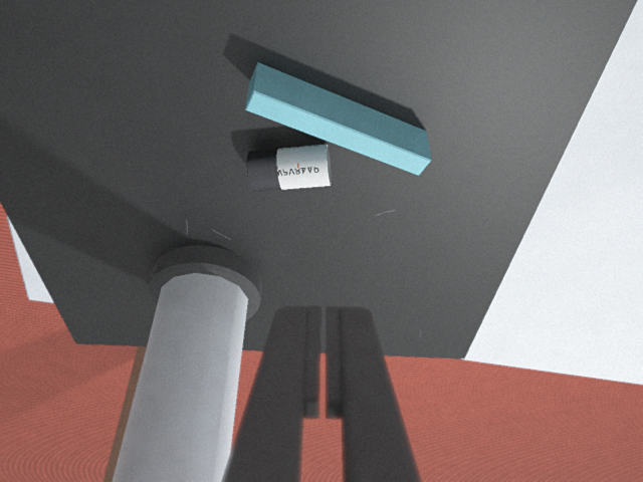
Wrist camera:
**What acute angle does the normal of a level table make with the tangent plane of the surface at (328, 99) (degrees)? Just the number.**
0

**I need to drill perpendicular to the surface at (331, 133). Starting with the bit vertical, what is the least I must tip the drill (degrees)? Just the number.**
0

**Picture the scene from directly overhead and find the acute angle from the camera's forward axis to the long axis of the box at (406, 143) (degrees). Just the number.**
66

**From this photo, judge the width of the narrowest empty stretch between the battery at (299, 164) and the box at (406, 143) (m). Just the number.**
0.017

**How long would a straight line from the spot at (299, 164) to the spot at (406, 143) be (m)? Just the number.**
0.065

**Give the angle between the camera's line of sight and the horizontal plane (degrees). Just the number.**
41

